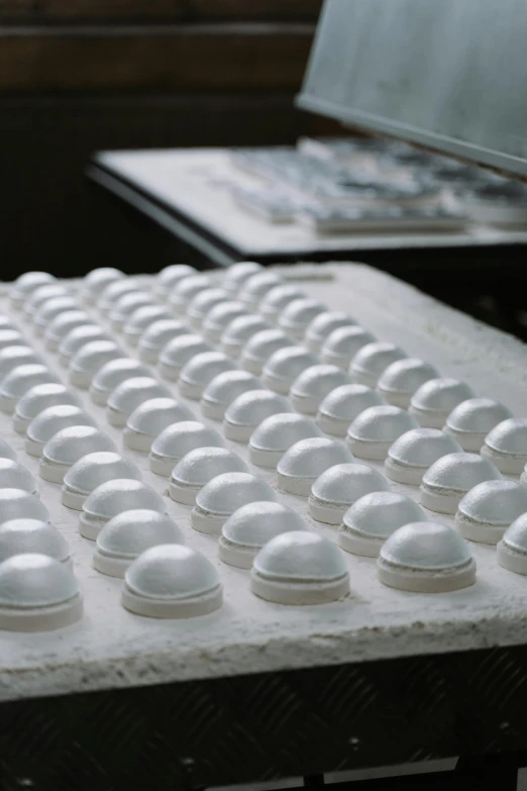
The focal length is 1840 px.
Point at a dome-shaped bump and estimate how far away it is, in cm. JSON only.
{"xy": [300, 570], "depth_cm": 77.6}
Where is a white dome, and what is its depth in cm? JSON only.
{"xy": [172, 583], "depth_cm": 76.0}
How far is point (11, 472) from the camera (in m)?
0.878
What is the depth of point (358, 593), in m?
0.788
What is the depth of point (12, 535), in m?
0.788
